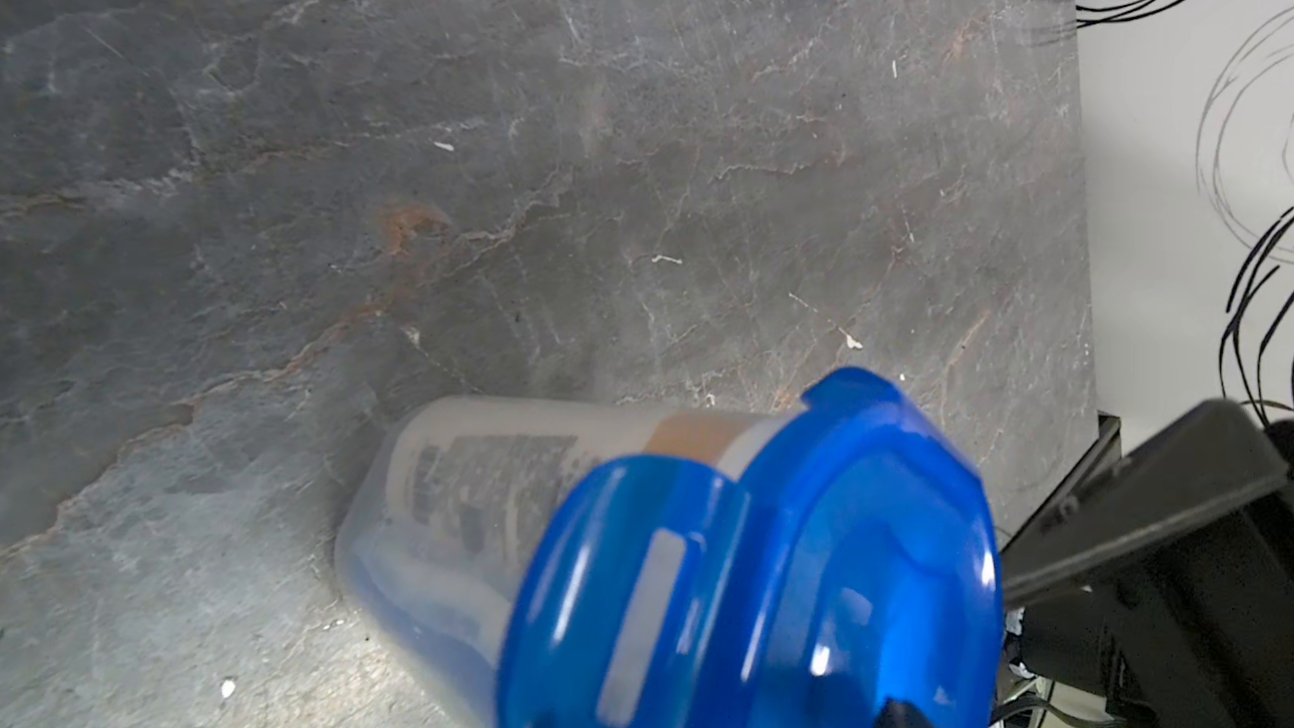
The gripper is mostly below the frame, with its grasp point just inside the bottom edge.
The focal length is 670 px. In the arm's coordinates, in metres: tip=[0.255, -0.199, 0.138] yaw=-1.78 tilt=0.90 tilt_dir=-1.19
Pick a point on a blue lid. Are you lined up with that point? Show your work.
Blue lid: at (726, 620)
Where the gripper would land, going straight down: (709, 725)
Offset right in the picture ≈ -0.009 m, ignoring height (the point only appears right of the landing spot because of the viewpoint)
Offset up in the picture ≈ 0.020 m
Picture right, in the arm's axes = (cos(yaw), sin(yaw)) = (cos(-1.78), sin(-1.78)) = (-0.208, -0.978)
Picture up, in the arm's axes = (-sin(yaw), cos(yaw)) = (0.978, -0.208)
Move = offset right × picture right + offset up × picture up = -0.009 × (-0.208, -0.978) + 0.020 × (0.978, -0.208) = (0.021, 0.005) m
New position = tip + move = (0.255, -0.199) + (0.021, 0.005) = (0.276, -0.194) m
Length of the move = √(0.021² + 0.005²) = 0.022 m
Lined up (within 0.02 m)? 0.022 ≥ 0.02, so no
